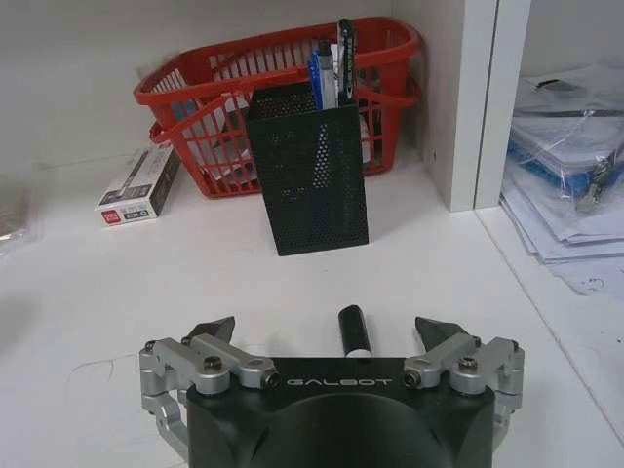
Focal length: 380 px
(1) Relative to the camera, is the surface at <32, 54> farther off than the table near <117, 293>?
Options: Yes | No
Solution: Yes
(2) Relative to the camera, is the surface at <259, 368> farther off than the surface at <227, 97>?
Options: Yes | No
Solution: No
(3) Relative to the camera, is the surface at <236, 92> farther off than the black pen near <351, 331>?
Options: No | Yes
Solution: Yes
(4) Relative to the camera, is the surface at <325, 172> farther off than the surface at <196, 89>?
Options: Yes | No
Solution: No
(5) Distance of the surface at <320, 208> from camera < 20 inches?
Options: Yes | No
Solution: Yes
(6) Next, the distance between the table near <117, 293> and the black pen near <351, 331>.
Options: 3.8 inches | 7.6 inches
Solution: 7.6 inches
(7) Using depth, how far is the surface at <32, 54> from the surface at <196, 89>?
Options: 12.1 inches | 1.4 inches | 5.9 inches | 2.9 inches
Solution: 12.1 inches
